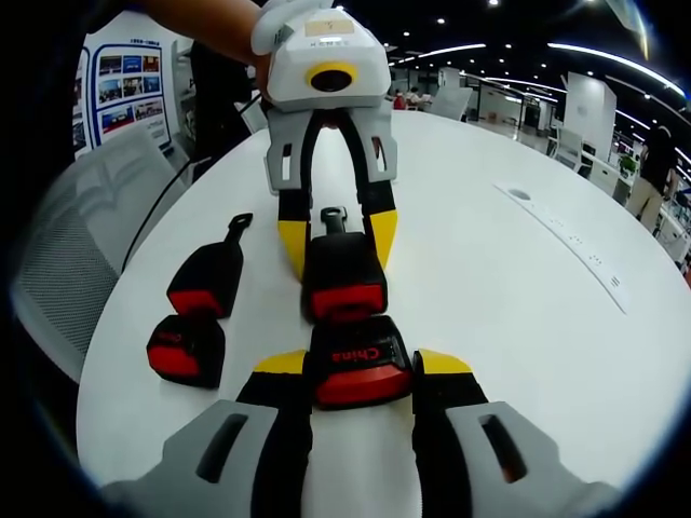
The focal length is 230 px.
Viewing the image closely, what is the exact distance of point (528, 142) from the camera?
3.397 meters

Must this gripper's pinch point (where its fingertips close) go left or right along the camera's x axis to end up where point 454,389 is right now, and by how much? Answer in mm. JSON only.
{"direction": "right", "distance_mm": 34}

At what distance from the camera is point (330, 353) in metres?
0.105

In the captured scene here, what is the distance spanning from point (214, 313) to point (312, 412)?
9.6 cm

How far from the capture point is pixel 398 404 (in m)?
0.102

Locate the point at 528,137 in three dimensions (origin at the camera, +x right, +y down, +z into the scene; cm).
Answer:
(423.7, -281.7, 375.7)

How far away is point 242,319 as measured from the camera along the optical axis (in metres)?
0.147

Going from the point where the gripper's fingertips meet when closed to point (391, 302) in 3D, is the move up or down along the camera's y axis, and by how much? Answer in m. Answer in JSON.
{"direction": "up", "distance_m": 0.027}

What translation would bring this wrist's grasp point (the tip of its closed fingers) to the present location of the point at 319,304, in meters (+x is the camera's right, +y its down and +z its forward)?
(-0.024, -0.032, 0.007)

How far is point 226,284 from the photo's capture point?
149 mm

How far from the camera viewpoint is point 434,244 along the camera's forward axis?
208mm

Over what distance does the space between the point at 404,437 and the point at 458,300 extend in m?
0.104

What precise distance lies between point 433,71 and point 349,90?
6.534 metres

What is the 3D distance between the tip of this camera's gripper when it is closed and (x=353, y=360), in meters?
0.027

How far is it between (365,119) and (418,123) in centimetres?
88.2

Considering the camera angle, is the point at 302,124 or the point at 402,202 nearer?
the point at 302,124

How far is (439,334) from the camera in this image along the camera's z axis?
5.32 inches

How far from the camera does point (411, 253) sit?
200mm

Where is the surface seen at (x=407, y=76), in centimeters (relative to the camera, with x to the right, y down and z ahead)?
(140.5, -459.1, 445.6)

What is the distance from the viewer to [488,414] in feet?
0.161

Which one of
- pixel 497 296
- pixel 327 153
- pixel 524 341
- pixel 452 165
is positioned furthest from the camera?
pixel 327 153

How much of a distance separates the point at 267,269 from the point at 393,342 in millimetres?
128

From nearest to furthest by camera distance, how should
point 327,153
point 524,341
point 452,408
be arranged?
point 452,408 → point 524,341 → point 327,153

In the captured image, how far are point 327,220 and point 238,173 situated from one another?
1.040ft

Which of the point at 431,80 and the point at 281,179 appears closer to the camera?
the point at 281,179

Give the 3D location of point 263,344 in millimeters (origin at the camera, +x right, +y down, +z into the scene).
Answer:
(-58, 59, 133)

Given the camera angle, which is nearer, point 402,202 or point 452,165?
point 402,202
